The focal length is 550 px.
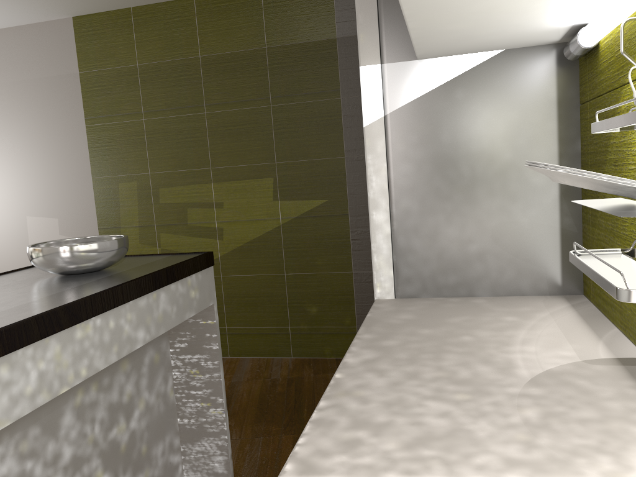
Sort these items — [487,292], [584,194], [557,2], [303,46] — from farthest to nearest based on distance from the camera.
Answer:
[303,46], [487,292], [584,194], [557,2]

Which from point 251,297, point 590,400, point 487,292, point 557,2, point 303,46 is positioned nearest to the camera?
point 590,400

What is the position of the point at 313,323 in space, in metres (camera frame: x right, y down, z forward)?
(-0.04, 0.65, 4.17)

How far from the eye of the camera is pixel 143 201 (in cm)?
437

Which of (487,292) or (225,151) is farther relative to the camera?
(225,151)

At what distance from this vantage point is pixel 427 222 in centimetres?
128

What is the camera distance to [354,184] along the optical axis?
13.0 feet

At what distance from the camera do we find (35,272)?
191 cm

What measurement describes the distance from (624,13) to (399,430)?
2.15ft

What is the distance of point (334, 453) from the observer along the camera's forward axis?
24.2 inches

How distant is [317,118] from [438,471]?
357 centimetres

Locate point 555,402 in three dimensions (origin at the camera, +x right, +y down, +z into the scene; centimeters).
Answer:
(30, 21, 70)

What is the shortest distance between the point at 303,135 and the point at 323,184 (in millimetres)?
390

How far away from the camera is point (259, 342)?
4.30m

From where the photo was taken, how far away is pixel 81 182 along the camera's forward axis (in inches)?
176

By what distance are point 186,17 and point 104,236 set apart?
2688 millimetres

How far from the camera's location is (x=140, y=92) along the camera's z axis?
4.26 m

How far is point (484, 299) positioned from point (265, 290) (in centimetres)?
309

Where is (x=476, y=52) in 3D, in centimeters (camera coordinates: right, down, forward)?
(34, -41, 120)

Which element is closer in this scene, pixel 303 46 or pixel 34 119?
pixel 303 46

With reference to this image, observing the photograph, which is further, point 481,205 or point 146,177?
point 146,177

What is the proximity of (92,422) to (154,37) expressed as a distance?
10.8ft

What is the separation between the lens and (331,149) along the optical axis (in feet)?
13.0
